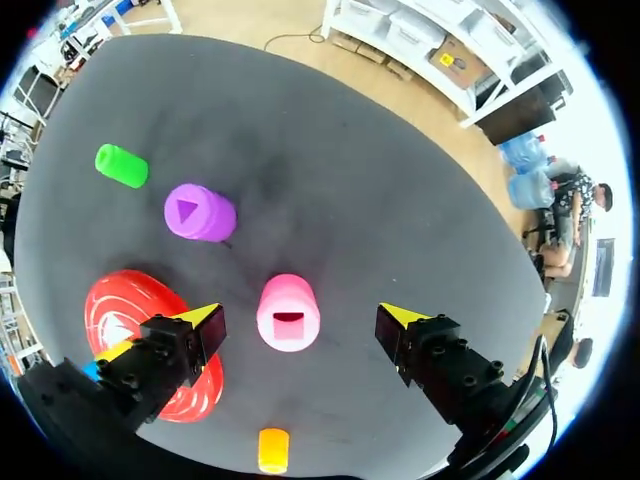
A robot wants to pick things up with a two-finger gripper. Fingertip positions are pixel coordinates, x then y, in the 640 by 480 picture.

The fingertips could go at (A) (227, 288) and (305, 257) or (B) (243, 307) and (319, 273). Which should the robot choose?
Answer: B

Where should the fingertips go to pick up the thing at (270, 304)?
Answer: [[247, 306], [330, 306]]

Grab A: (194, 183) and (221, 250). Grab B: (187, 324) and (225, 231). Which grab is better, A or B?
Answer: A

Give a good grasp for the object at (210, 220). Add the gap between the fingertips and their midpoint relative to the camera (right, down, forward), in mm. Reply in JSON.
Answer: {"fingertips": [[198, 252], [218, 179]], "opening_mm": 53, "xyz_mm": [-69, -12, 134]}

